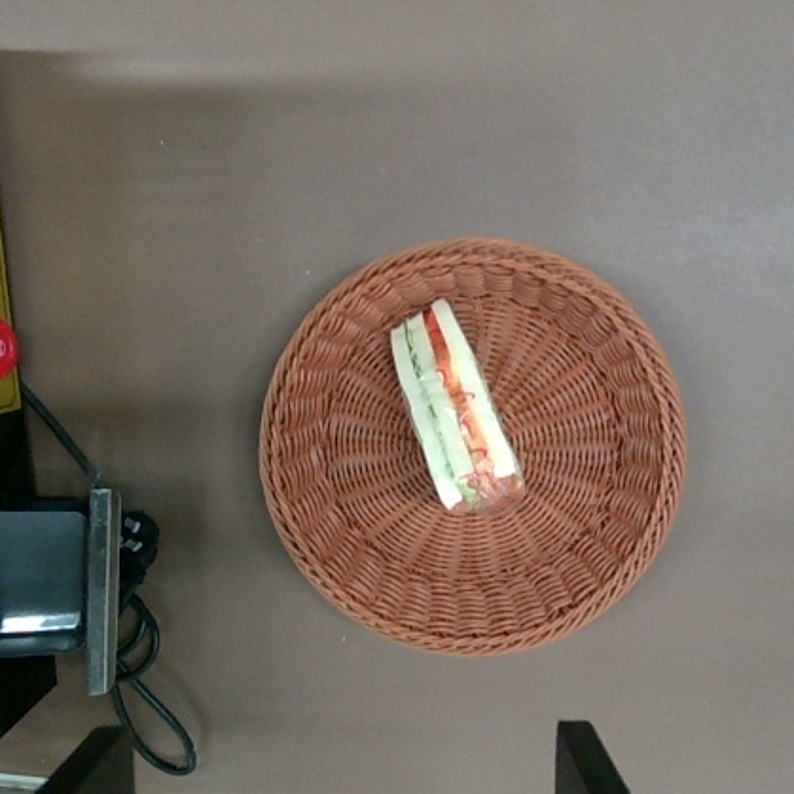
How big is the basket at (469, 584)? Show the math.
Real span ~ 29.0 cm
Edges: (262, 447), (685, 447)
Span in pixels = 685 - 262 = 423 px
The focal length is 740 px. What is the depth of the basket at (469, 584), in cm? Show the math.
Distance = focal length * real span / span in pixels = 740 * 29.0 / 423 = 50.7 cm
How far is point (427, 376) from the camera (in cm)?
47.0
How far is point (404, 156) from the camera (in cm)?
52.2
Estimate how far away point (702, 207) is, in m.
0.525
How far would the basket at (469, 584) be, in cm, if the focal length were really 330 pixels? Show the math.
Distance = focal length * real span / span in pixels = 330 * 29.0 / 423 = 22.6 cm
